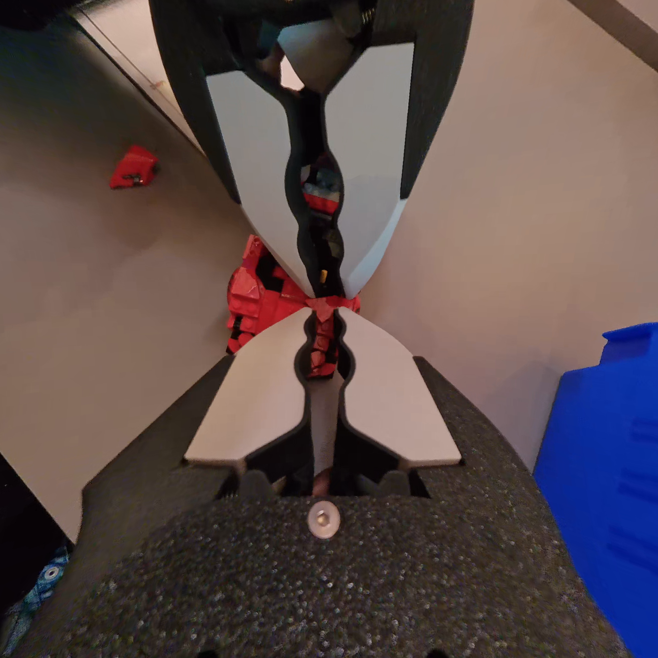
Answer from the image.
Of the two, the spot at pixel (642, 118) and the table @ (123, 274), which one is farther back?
My answer is the spot at pixel (642, 118).
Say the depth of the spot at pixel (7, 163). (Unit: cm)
Roughly 17.3 cm.
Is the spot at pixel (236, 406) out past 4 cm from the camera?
Yes.
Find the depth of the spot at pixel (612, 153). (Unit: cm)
Around 23.0 cm.
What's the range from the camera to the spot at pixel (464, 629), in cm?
Depth: 3.9 cm.
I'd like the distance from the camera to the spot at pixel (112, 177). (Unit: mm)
About 174 mm from the camera.
